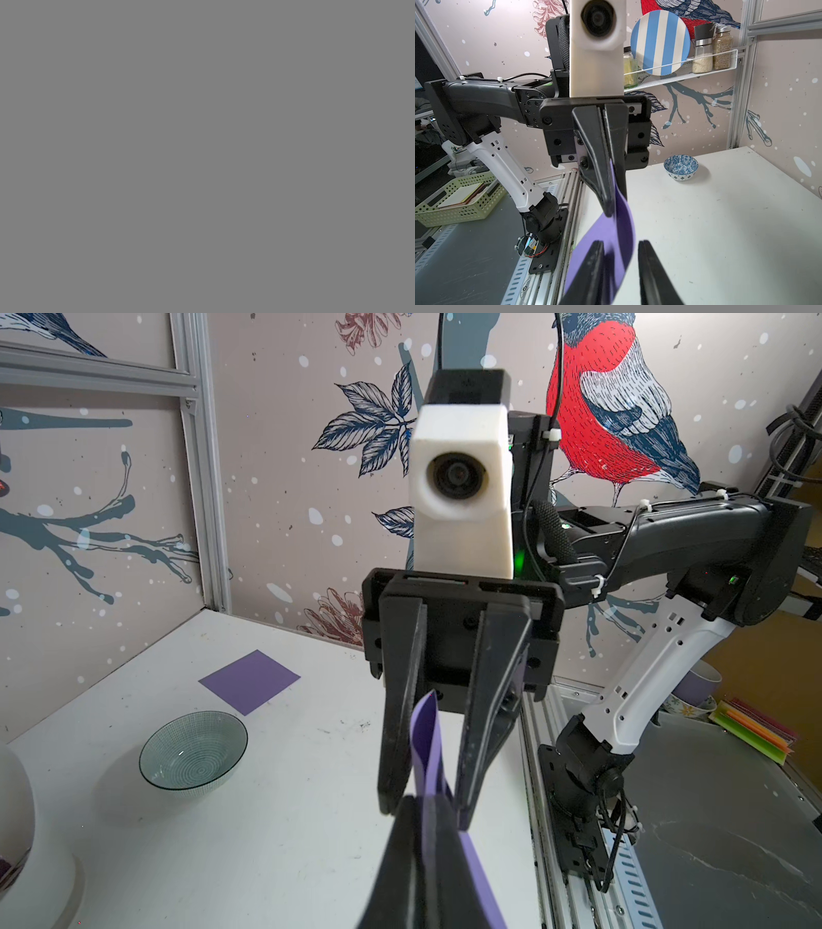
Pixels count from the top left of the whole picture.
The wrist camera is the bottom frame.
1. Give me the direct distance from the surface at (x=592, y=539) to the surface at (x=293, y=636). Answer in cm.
65.7 centimetres
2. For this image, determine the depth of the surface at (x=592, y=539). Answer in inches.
9.9 inches
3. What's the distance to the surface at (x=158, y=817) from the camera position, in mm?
437 millimetres
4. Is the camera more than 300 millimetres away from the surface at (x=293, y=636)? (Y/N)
Y
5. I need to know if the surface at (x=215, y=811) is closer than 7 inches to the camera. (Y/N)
N
